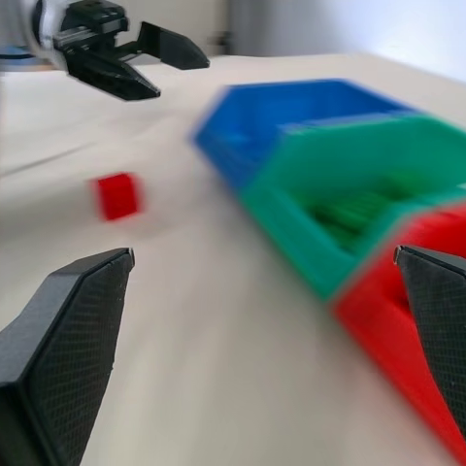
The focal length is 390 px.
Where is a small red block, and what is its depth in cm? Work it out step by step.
Location: (118, 189)
Opposite edges: (114, 174), (124, 216)
Apparent size = sqrt((124 - 114)^2 + (216 - 174)^2) = 43 px
Physical size ≈ 3.4 cm
Depth = focal length * physical size / apparent size = 390 * 3.4 / 43 = 30.8 cm
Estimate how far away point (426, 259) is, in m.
0.089
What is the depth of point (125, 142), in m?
0.441
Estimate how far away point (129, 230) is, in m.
0.306
